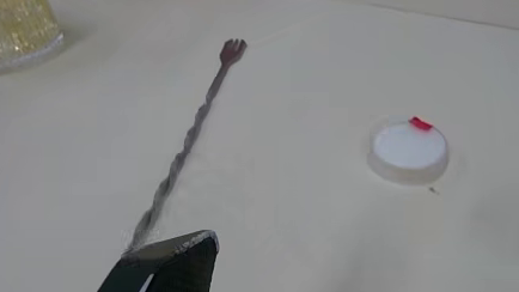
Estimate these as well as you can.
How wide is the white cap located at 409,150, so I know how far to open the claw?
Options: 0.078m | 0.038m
0.038m
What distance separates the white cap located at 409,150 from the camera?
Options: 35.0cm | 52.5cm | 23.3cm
23.3cm
